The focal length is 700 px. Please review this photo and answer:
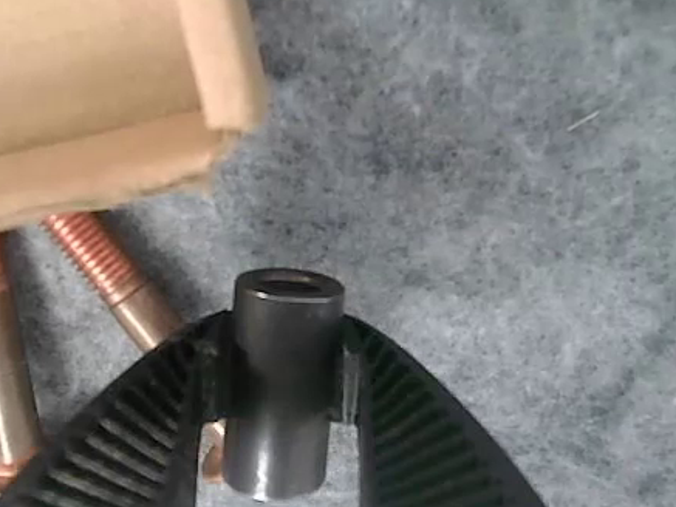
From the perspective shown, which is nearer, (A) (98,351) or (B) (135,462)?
(B) (135,462)

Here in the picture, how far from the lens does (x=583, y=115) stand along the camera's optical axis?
0.413 feet

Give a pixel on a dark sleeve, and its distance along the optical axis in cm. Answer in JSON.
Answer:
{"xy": [280, 433], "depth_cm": 11.5}

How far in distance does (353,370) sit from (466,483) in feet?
0.096

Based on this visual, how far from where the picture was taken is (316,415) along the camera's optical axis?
11.7 cm

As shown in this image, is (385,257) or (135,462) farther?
(385,257)

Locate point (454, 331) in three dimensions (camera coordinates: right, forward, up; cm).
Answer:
(2.3, 14.2, -1.6)

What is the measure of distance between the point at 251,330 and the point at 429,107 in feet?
0.168

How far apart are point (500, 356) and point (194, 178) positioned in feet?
0.263

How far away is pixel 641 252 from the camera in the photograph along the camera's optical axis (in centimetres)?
13.5

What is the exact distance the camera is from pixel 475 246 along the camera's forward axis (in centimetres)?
13.5

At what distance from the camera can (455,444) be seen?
0.098 meters

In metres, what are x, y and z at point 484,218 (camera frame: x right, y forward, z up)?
(0.028, 0.133, 0.007)

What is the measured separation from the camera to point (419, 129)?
0.419 ft

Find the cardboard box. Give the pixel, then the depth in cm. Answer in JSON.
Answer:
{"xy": [214, 23], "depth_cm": 8.2}

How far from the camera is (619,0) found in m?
0.119

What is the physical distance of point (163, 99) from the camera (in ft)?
0.409
